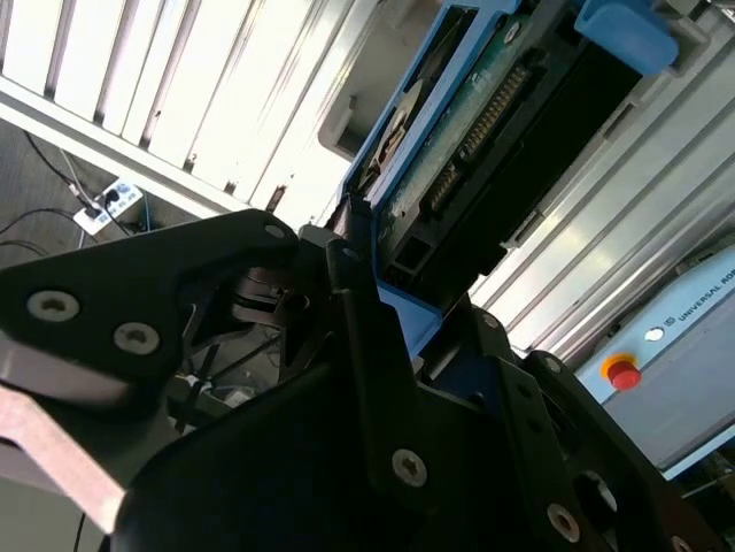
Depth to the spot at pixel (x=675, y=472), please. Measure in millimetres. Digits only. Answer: 566
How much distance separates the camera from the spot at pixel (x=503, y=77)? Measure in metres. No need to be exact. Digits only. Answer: 0.11
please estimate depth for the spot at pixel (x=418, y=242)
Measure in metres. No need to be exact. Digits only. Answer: 0.13
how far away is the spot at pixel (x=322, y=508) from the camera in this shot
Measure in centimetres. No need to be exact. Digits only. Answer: 6
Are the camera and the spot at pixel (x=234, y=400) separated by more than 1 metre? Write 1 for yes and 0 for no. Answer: 1
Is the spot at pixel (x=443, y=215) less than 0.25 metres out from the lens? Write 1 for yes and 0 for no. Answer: 1
